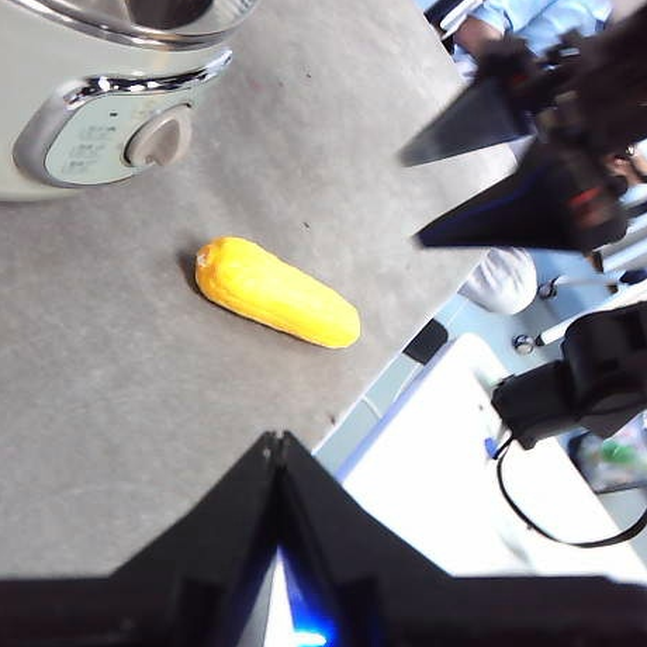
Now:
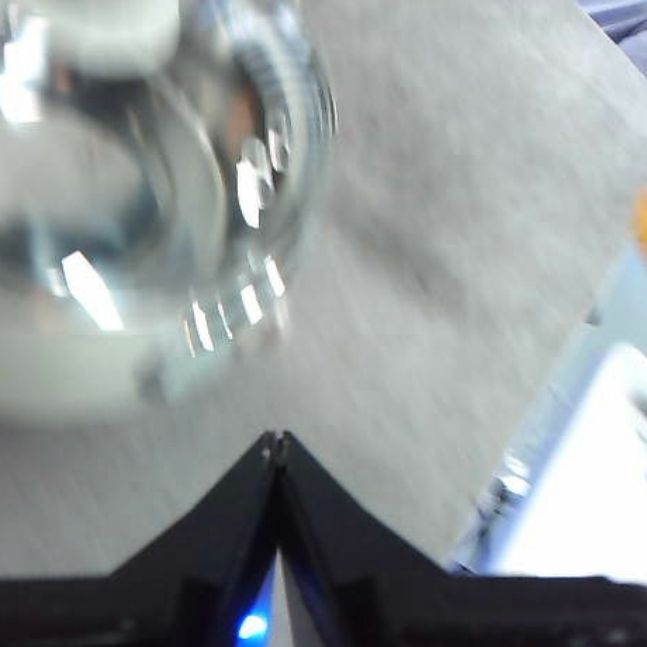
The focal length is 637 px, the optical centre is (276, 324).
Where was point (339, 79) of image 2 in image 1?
[249, 38]
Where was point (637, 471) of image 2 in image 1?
[476, 435]
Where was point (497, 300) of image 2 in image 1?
[368, 260]
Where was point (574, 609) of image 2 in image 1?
on the gripper
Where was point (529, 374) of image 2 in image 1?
[391, 328]
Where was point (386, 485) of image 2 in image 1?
[250, 382]
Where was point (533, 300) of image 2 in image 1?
[399, 270]
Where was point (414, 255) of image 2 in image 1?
[299, 199]
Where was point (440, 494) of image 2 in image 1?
[301, 404]
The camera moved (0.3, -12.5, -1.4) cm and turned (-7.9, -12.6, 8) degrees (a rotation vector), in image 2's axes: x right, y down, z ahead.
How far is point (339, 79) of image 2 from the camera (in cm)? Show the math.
In image 1: (249, 38)
Lens distortion: small
With the camera's turn undone = (249, 38) rotated by (7.9, 12.6, -8) degrees = (343, -81)
Shift in y = -81 - 79 = -160 px
Pixels from centre = -81 - 324 = -405 px
Depth = (focal length * move down - pixels from centre * move ahead) / shift = (637 * (-12.5) - (-405) * (-1.4)) / (-160) = (-7962.5 - 567) / (-160) = -8529.5 / (-160) = 53.3 cm
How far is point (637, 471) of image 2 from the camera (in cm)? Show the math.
In image 1: (476, 435)
Lens distortion: small
With the camera's turn undone = (476, 435) rotated by (7.9, 12.6, -8) degrees = (649, 311)
Shift in y = 311 - 471 = -160 px
Pixels from centre = 311 - 324 = -13 px
Depth = (focal length * move down - pixels from centre * move ahead) / shift = (637 * (-12.5) - (-13) * (-1.4)) / (-160) = (-7962.5 - 18.2) / (-160) = -7980.7 / (-160) = 49.9 cm
